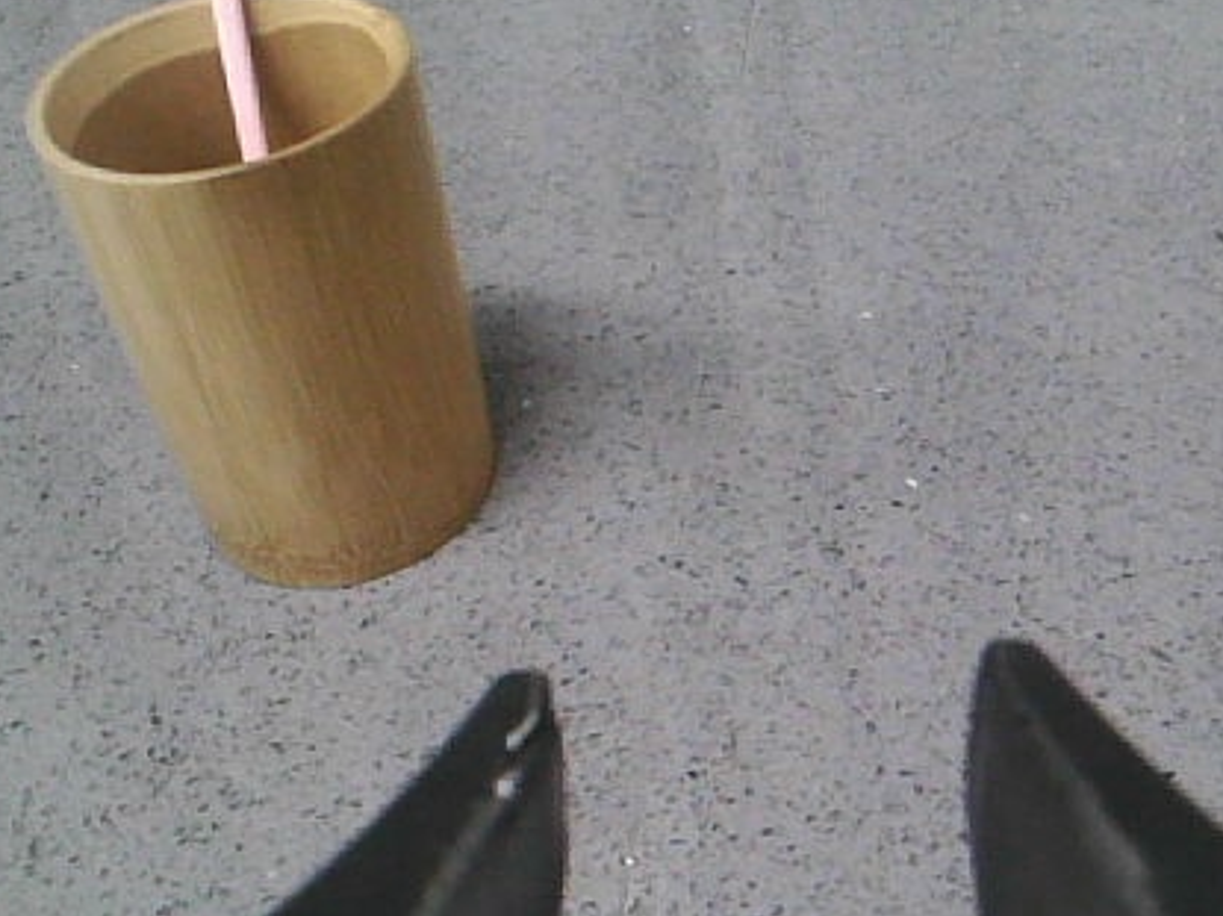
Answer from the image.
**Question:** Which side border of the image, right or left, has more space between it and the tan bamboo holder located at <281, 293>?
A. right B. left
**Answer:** A

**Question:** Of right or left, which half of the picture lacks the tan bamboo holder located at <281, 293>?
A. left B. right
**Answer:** B

